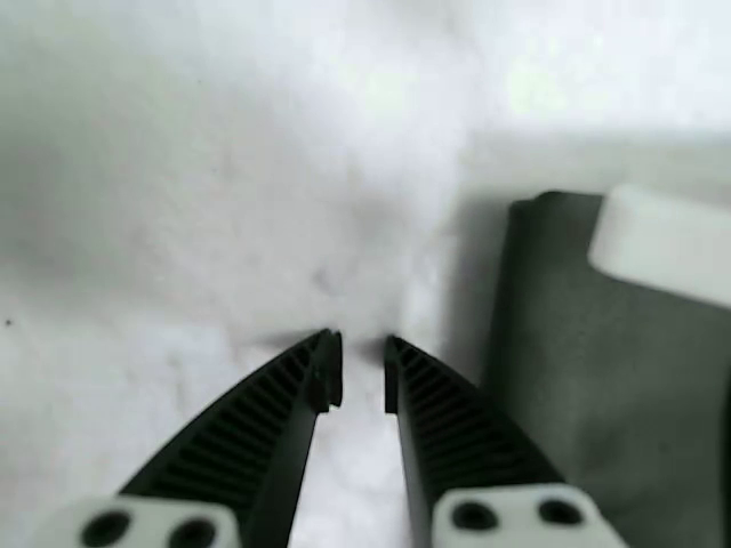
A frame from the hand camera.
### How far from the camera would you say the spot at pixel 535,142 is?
10.1 cm

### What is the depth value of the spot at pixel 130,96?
9.7 cm

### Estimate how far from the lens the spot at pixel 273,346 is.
12.7 cm

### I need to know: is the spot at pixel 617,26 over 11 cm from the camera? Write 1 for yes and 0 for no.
0

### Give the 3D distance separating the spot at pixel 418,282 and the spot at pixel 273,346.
3.9 cm

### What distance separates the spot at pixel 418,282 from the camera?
12.0 cm

